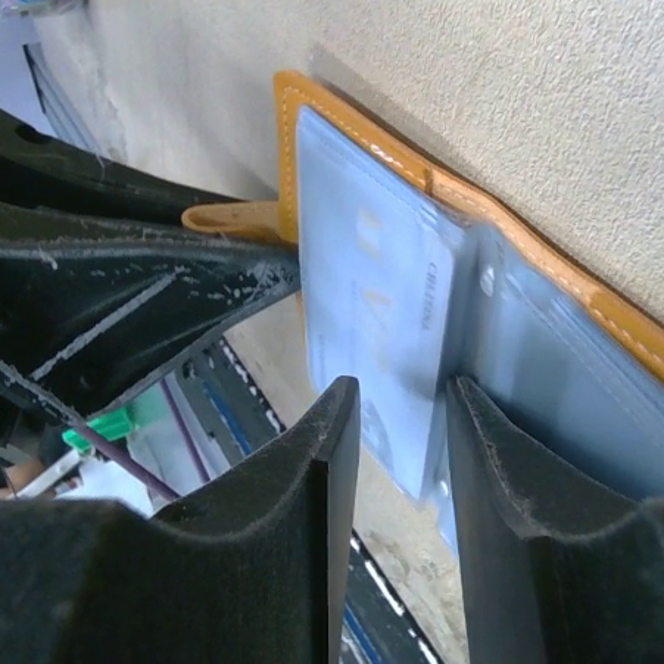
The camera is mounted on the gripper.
What lateral offset do the fingertips have to make up to be aligned with the probably slick card at column 379, row 296? I need it in inches.
=> left 0.2 inches
Along the gripper's forward direction, how far do the fingertips have left to the probably slick card at column 379, row 296? I need it in inches.
=> 0.6 inches
